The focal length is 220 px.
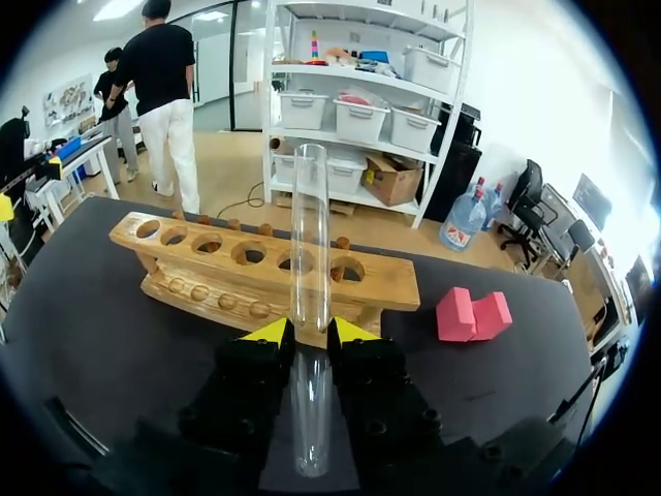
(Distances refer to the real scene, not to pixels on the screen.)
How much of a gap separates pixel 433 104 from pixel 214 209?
1894 mm

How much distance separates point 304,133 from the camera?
3.948 ft

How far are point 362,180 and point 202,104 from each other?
327.0cm

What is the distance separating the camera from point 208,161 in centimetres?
214.0

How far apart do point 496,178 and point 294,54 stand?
2.06 meters

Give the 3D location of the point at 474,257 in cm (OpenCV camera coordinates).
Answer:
(122.6, 13.5, 137.6)

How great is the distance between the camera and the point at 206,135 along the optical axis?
9.272ft

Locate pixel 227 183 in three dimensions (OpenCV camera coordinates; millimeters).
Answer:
(-803, -514, 1805)

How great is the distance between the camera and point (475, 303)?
185mm

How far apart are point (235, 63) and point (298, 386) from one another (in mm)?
3655

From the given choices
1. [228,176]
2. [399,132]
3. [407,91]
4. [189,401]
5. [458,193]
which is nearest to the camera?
[189,401]

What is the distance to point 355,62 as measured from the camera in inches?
38.75

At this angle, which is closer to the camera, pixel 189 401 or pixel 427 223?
pixel 189 401

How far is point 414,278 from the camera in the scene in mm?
123

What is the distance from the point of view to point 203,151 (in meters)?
2.36

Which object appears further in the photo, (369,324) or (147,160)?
(147,160)

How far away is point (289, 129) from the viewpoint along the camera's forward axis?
1204mm
